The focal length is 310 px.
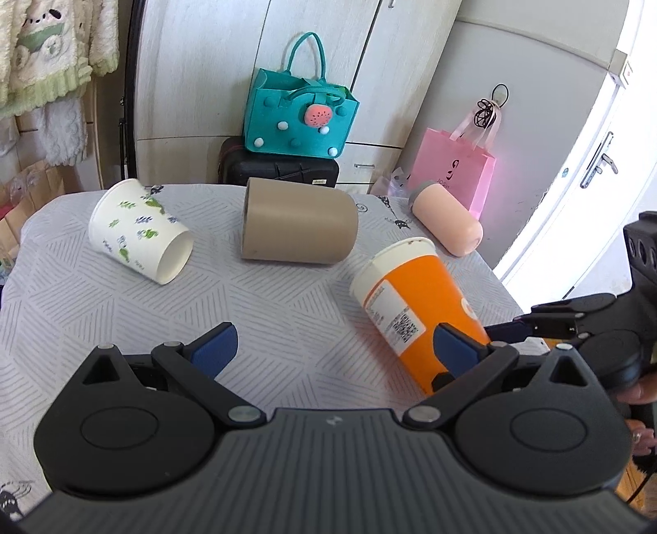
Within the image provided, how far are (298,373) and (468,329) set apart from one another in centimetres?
13.4

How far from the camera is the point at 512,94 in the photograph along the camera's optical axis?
2.518ft

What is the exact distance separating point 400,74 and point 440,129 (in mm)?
267

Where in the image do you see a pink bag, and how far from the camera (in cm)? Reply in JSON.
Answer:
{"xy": [452, 173], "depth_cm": 96.1}

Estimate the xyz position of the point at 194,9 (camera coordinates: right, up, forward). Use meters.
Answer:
(-0.372, 0.666, 0.569)

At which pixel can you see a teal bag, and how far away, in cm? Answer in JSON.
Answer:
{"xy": [300, 115], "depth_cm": 75.9}

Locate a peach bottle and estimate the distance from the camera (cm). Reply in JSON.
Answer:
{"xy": [448, 222], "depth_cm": 40.0}

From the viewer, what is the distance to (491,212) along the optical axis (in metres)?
0.902

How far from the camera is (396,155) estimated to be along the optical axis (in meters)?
1.287

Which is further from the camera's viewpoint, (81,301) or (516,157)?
(516,157)

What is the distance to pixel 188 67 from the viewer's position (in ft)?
2.260

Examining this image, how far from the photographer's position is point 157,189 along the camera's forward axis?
325 mm

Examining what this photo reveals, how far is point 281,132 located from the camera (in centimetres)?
78.3

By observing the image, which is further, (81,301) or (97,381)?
(81,301)

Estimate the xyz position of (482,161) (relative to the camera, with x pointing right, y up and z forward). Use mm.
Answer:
(463, 283, 831)

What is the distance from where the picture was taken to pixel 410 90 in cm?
106.4

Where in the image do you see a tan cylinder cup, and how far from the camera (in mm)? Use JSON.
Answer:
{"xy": [296, 226], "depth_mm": 268}

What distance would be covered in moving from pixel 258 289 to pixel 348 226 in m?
0.102

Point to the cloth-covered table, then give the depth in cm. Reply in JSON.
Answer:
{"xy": [267, 296], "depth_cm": 27.0}

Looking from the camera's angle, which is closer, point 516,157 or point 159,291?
point 159,291

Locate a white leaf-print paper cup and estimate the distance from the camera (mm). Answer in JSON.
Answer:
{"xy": [140, 230], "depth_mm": 209}

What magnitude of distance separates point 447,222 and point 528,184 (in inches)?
23.20

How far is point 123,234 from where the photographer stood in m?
0.206
